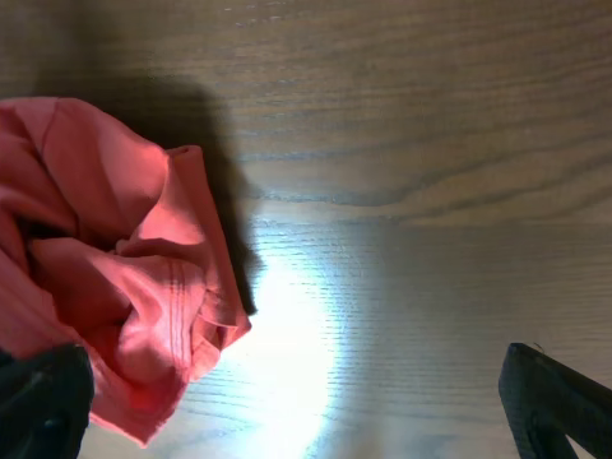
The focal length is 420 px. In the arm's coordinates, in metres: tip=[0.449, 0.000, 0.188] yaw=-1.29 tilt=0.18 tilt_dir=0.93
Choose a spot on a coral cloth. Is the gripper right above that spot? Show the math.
Coral cloth: at (69, 246)
Going straight down, the gripper lands at: (325, 196)
Gap right in the image ~ -0.151 m
Gap up in the image ~ -0.022 m
Image right, in the arm's axes = (cos(yaw), sin(yaw)) = (cos(-1.29), sin(-1.29)) = (0.277, -0.961)
Image up, in the arm's axes = (-sin(yaw), cos(yaw)) = (0.961, 0.277)
Move = gap right * image right + gap up * image up = -0.151 * (0.277, -0.961) + (-0.022) * (0.961, 0.277) = (-0.063, 0.139) m
New position = tip + move = (0.449, 0.000) + (-0.063, 0.139) = (0.386, 0.139) m
Length of the move = sqrt((-0.063)**2 + 0.139**2) = 0.153 m
Lined up (within 0.02 m)? 0.153 >= 0.02, so no
